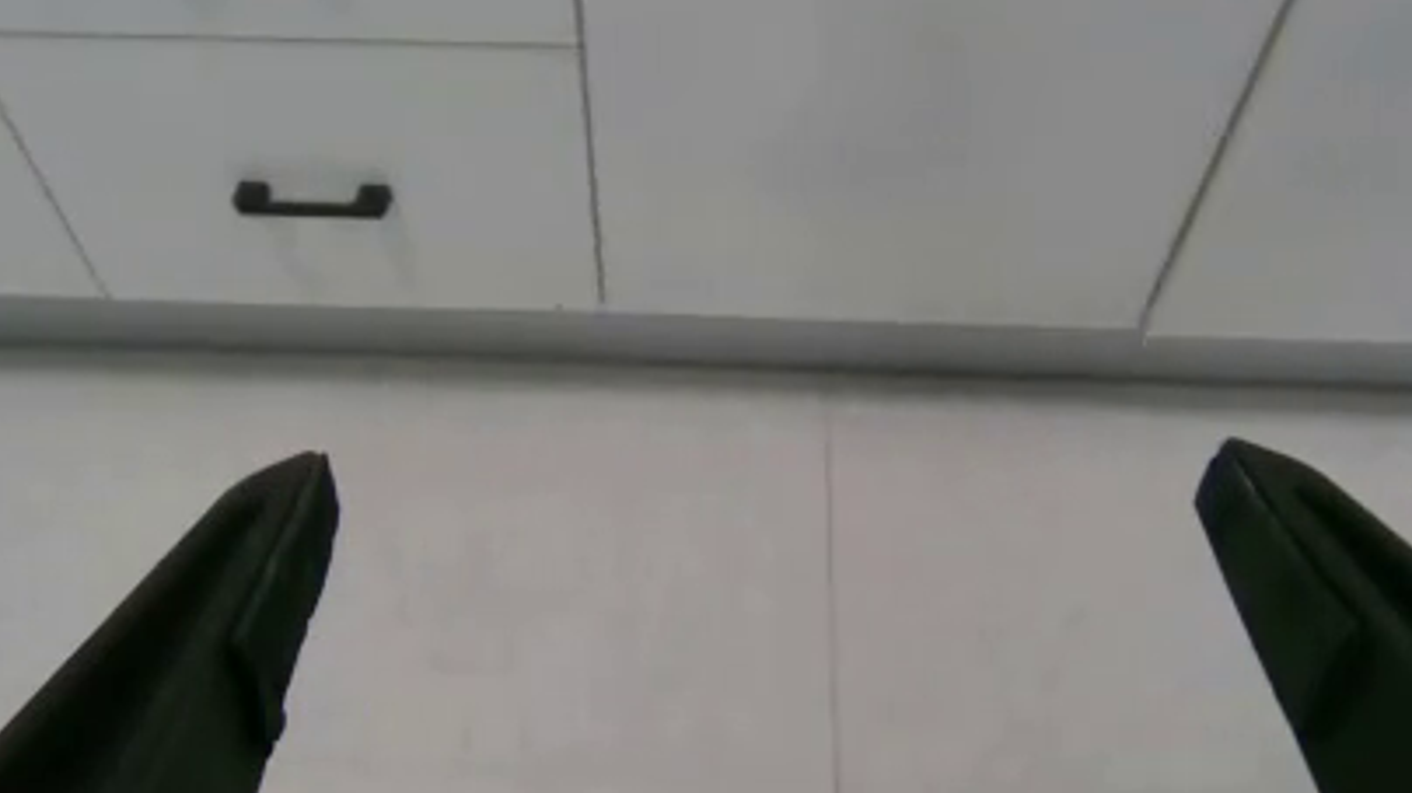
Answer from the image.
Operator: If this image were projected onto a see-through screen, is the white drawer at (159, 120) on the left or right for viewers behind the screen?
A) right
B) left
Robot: A
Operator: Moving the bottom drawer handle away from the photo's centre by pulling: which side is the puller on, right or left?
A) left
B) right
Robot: A
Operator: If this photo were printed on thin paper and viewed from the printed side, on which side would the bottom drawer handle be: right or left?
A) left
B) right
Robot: A
